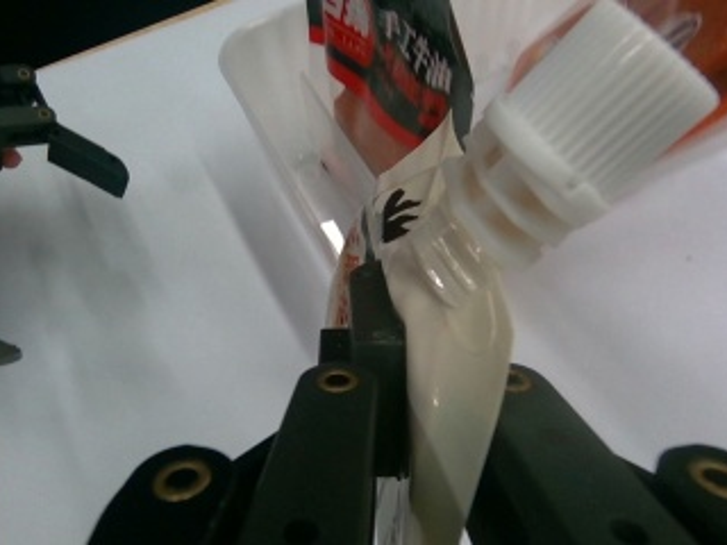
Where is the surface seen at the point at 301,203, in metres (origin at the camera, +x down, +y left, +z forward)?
(-0.042, 0.038, 0.299)

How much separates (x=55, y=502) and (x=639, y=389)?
0.282 m

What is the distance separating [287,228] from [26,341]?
0.158 m

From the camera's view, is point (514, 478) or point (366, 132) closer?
point (514, 478)

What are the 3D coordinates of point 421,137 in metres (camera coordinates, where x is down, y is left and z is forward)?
(-0.052, -0.022, 0.190)

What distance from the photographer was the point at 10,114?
0.713 ft

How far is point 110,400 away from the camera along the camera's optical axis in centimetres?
24.9

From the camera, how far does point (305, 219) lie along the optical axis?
0.965ft

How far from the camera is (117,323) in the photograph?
269 millimetres

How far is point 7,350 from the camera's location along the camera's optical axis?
191 mm

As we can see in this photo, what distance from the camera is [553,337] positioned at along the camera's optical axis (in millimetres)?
251

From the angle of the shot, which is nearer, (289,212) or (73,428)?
(73,428)

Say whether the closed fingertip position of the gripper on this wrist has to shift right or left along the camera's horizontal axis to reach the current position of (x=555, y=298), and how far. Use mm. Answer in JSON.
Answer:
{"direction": "right", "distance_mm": 95}

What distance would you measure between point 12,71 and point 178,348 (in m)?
0.154

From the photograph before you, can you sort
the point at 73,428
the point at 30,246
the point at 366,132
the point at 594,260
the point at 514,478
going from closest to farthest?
the point at 514,478
the point at 366,132
the point at 73,428
the point at 594,260
the point at 30,246

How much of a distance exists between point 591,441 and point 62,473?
0.256 meters

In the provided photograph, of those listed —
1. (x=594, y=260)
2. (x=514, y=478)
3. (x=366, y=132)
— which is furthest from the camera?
(x=594, y=260)

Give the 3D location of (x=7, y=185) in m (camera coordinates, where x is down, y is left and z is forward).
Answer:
(-0.058, 0.236, 0.318)

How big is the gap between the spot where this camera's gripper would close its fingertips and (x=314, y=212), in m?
0.191

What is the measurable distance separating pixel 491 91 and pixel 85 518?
338mm

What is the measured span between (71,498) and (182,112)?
0.812ft

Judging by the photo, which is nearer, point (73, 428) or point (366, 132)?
point (366, 132)

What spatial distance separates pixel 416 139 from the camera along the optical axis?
0.630ft

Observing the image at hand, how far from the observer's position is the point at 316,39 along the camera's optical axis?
0.233m

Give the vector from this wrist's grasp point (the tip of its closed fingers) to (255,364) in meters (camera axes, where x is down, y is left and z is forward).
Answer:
(0.041, 0.061, 0.142)

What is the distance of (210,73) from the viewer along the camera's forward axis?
36.0 centimetres

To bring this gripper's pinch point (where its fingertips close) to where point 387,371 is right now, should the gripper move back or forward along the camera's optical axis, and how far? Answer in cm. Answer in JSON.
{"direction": "back", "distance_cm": 3.4}
